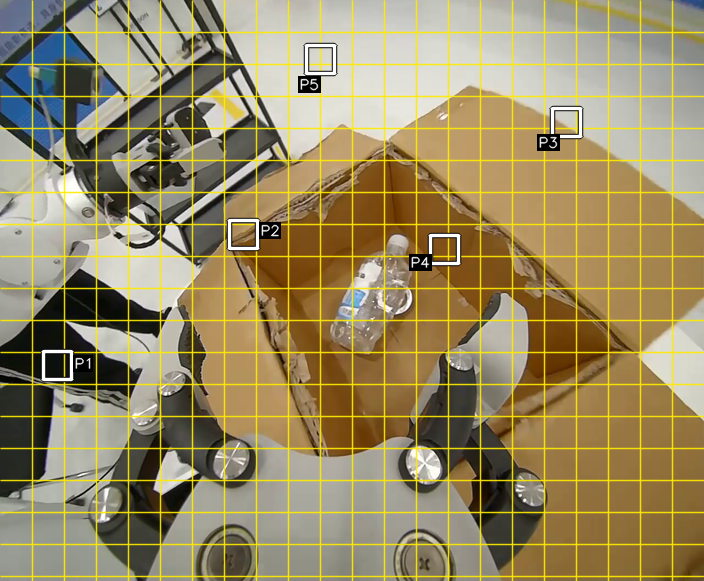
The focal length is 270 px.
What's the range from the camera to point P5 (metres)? about 2.082 m
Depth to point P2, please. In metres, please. about 0.330 m
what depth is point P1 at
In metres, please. about 0.697 m
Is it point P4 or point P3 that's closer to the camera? point P4
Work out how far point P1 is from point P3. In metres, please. about 2.183 m
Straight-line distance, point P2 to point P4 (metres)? about 0.253 m
